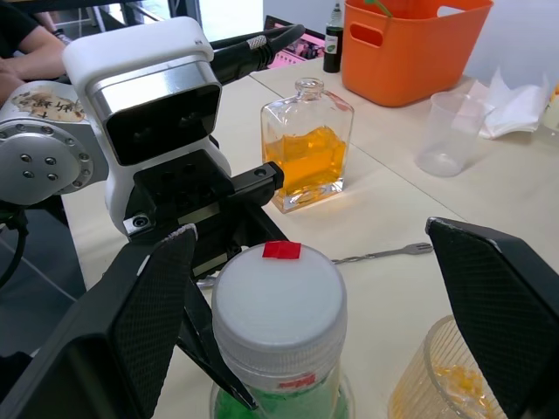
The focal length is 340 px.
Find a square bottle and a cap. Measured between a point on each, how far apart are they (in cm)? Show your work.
Square bottle: pixel (307, 158), depth ≈ 37.9 cm
Cap: pixel (280, 298), depth ≈ 9.0 cm
Gap in the image plane ≈ 8.3 cm
Depth gap = 37.9 − 9.0 = 28.9 cm
Total distance = √(gap in the image plane² + depth gap²) = √(8.3² + 28.9²) = 30.1 cm
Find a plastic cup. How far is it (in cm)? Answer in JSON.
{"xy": [446, 134], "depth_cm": 43.0}
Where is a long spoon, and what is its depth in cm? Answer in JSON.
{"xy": [376, 255], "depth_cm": 35.8}
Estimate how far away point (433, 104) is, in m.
0.420
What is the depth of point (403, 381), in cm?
22.2
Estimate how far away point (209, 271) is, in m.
0.181
